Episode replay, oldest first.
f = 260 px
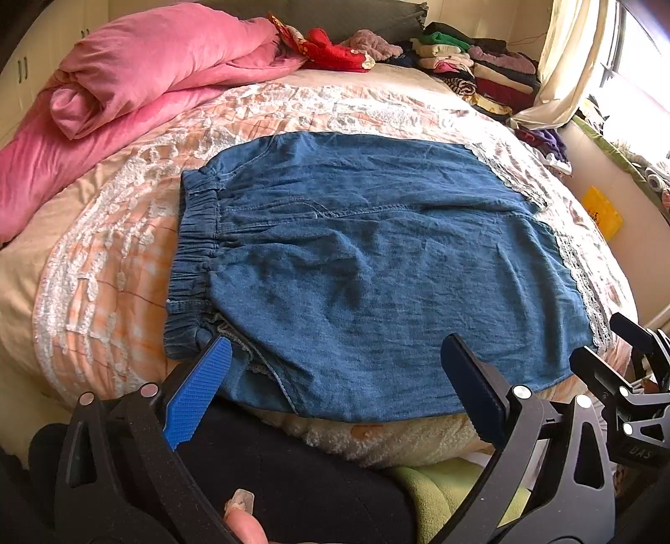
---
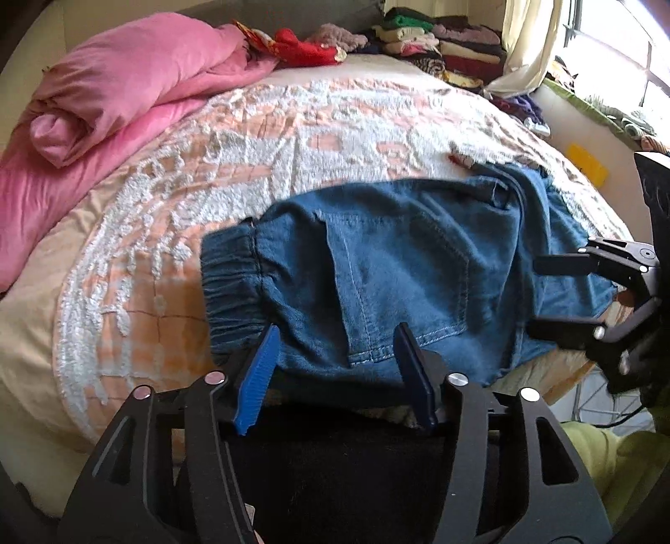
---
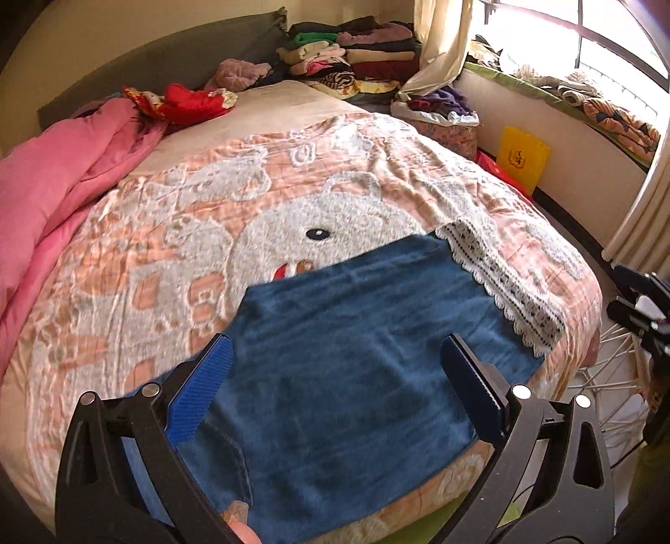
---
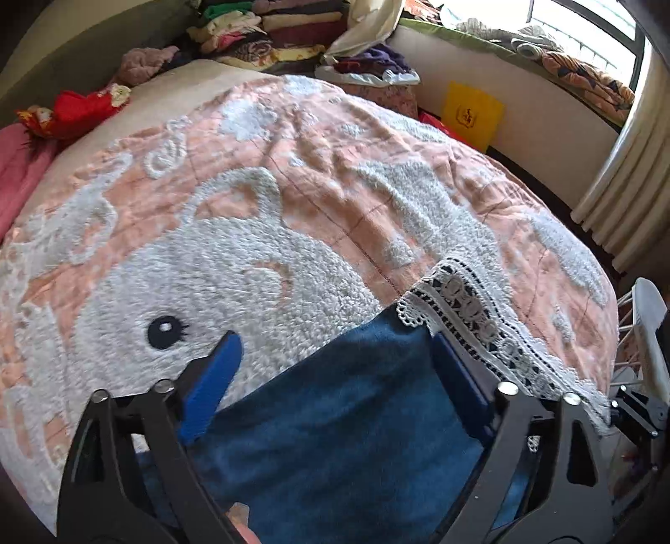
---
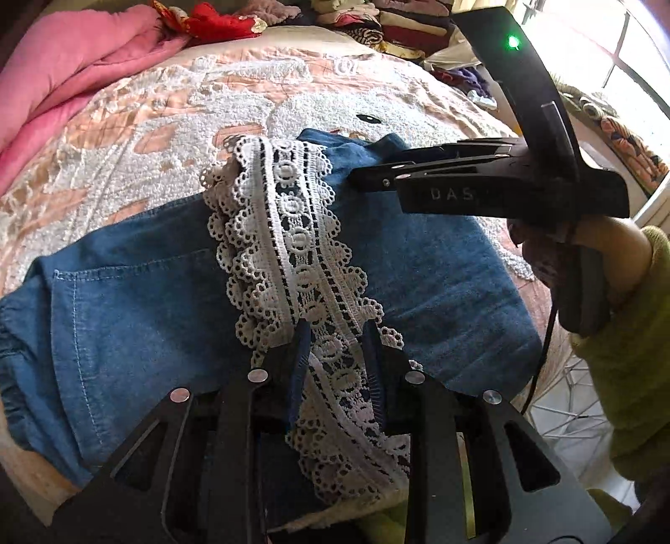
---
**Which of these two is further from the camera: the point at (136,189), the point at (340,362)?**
The point at (136,189)

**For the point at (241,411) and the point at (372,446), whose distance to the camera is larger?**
The point at (372,446)

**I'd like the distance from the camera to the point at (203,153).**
Around 18.8 cm

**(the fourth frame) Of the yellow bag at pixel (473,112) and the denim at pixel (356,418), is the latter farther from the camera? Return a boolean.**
False

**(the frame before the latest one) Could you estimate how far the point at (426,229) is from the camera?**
Around 19.1 cm

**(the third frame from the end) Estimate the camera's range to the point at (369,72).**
Around 133.8 cm

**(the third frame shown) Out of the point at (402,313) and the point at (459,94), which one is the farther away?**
The point at (459,94)

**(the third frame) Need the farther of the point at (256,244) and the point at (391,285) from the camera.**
The point at (256,244)

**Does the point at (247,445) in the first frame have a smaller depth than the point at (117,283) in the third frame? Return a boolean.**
True

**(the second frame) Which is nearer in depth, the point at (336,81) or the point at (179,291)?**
The point at (179,291)

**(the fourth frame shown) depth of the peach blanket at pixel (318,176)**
Around 23.2 cm

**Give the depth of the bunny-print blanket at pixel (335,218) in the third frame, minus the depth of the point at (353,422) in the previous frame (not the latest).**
24.9 cm

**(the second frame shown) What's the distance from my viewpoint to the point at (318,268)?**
Around 15.1 cm

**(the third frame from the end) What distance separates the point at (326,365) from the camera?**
Around 21.2 cm

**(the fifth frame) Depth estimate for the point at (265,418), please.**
Around 6.4 cm

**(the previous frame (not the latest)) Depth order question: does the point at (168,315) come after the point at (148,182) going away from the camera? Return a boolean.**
False

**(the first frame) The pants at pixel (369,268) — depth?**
Around 20.6 cm

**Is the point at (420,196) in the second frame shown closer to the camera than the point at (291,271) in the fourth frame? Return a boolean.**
False

